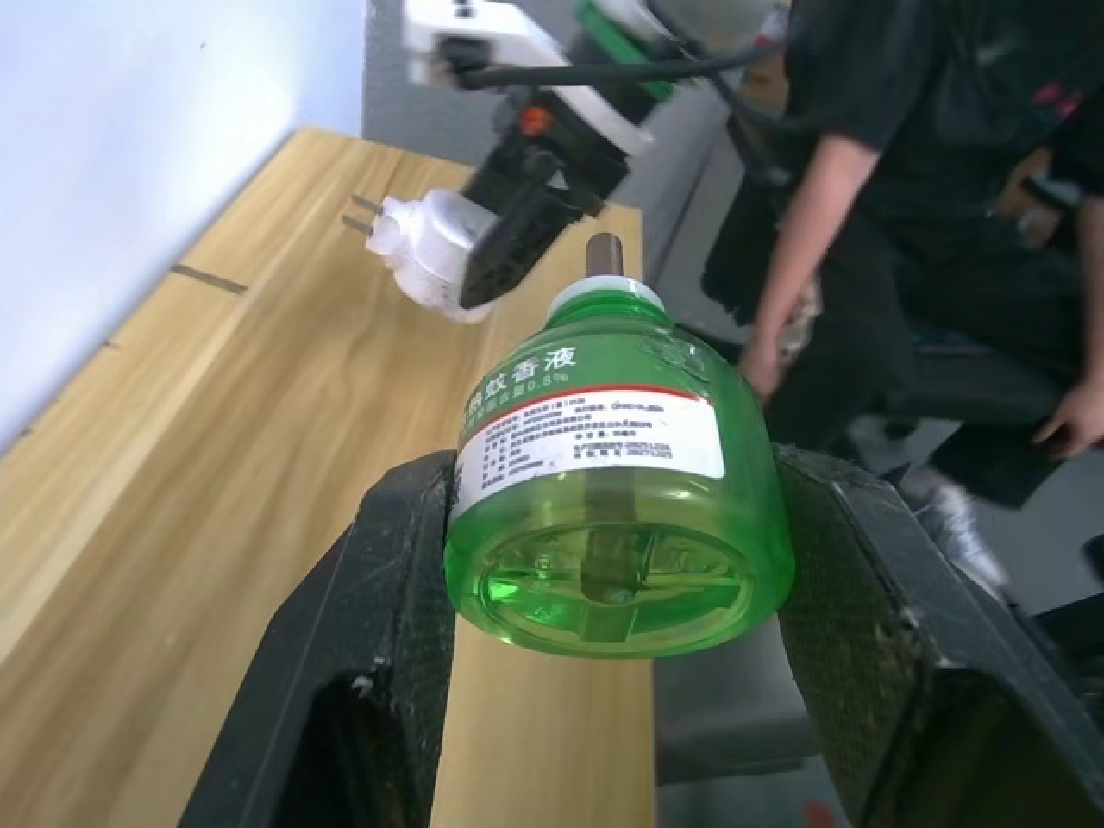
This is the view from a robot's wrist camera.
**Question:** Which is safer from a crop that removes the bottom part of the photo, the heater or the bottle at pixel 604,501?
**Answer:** the heater

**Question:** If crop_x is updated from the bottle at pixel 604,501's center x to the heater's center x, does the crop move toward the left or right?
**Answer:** left

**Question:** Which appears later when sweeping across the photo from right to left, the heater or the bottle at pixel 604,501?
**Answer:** the heater

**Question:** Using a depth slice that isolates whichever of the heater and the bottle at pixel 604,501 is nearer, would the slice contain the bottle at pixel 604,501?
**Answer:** yes

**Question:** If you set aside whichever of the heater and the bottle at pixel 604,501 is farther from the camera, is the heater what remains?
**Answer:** no

